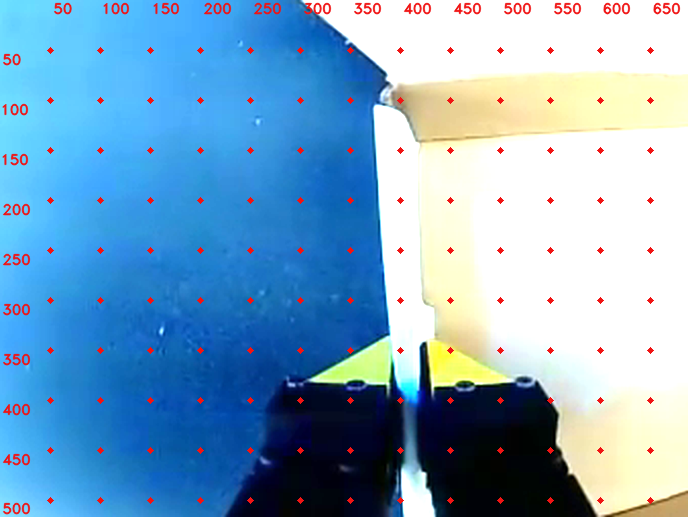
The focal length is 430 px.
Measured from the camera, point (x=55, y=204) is 15 centimetres away.
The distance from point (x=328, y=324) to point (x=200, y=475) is 8 centimetres.
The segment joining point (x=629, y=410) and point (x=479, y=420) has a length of 8 centimetres.
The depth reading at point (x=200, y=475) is 14 centimetres.
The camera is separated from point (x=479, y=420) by 7 centimetres.
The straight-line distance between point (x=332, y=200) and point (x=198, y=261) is 5 centimetres.
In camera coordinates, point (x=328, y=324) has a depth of 13 centimetres.
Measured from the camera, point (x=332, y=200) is 13 centimetres away.
